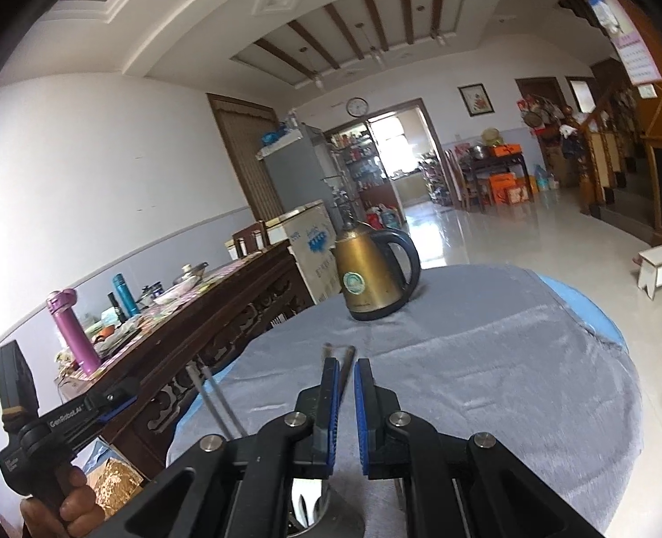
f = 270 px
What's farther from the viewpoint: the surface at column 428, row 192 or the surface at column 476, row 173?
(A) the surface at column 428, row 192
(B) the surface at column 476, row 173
A
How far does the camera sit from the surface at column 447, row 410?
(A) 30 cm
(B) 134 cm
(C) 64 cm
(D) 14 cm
A
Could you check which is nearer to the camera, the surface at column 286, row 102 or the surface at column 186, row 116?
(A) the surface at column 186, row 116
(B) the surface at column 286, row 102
A
